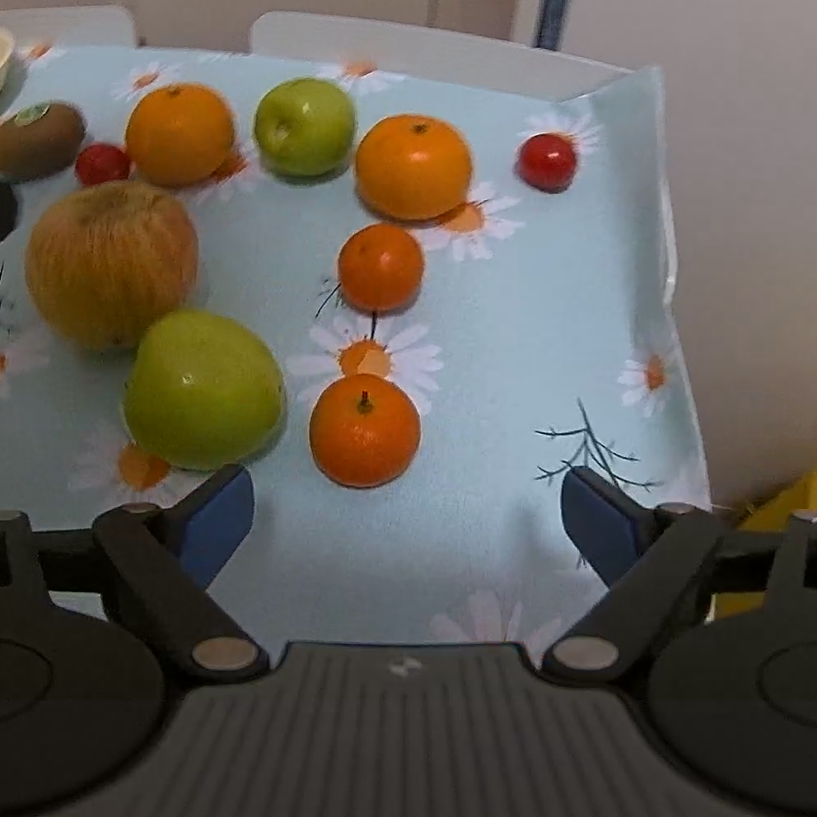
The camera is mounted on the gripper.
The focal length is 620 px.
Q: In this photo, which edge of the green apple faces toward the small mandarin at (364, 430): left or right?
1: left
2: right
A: 2: right
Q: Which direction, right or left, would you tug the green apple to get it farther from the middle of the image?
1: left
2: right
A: 1: left
